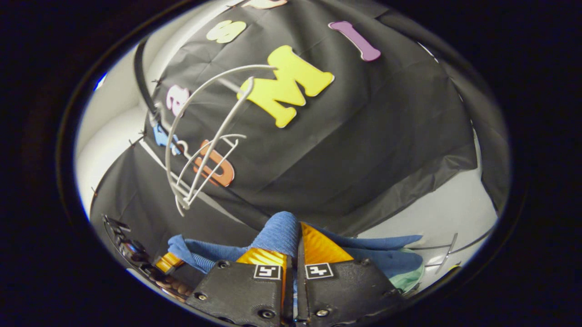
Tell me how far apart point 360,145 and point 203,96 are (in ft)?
2.84

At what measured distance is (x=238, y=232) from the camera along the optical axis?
2.886 feet

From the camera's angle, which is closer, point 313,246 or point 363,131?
point 313,246

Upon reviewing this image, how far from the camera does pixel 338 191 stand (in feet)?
2.74

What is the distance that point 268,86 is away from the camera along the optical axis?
0.52m

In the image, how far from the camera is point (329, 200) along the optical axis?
0.88 m

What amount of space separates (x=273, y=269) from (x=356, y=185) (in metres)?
0.85

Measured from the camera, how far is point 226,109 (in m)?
0.61

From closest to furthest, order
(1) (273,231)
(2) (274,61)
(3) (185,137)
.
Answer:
1. (1) (273,231)
2. (2) (274,61)
3. (3) (185,137)

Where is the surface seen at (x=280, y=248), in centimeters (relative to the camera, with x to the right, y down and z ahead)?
(-0.9, 6.9, 9.3)

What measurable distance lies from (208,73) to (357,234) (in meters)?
1.64

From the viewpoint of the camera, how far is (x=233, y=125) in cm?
65.4

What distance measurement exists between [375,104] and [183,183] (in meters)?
1.25

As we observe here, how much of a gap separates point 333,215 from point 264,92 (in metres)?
0.98

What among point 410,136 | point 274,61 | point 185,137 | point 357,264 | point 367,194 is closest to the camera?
point 357,264

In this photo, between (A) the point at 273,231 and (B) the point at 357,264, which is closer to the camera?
(B) the point at 357,264

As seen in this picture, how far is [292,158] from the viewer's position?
72.5 cm

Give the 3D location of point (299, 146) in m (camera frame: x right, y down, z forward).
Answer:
(0.034, -0.110, 0.685)

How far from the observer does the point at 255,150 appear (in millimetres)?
726

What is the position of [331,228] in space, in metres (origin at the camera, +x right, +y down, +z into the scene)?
(0.326, 0.583, 1.087)

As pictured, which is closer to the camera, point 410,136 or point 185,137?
point 410,136

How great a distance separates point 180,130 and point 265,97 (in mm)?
609

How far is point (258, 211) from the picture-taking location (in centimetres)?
99.7
